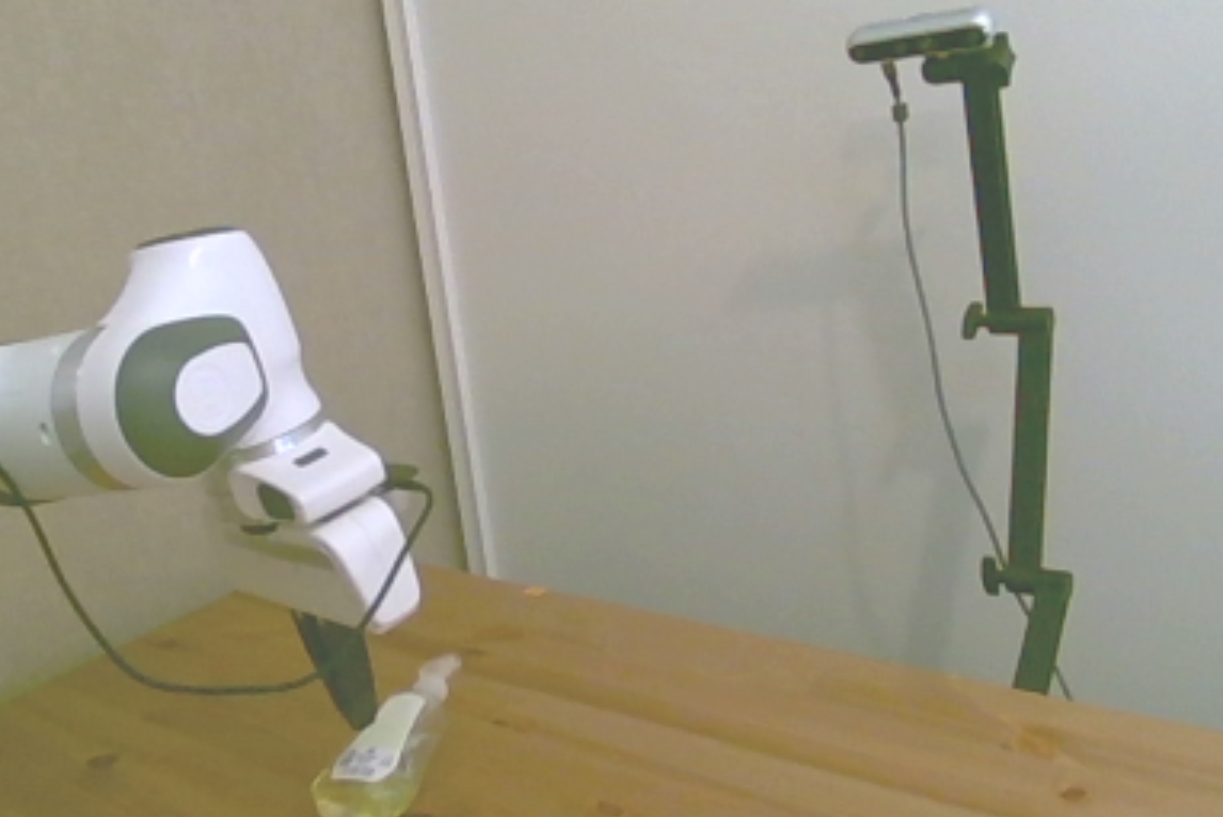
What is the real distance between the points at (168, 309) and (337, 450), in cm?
13.6
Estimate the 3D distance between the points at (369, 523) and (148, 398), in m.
0.15
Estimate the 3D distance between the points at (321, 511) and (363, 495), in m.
0.03
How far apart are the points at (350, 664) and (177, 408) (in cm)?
24.6
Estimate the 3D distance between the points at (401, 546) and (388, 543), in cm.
0.9
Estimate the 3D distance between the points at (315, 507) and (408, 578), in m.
0.07
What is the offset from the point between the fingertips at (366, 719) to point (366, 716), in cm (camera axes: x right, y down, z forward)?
0.1, -0.5, -1.0
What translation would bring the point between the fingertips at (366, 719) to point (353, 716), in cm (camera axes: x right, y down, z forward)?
-0.7, -0.6, -1.4
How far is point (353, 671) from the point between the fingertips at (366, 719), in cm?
4.6
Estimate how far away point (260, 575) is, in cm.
85.0
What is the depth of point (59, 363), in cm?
68.8
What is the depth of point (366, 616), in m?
0.76
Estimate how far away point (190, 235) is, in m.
0.74
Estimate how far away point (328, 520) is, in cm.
74.6
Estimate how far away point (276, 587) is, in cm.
83.9
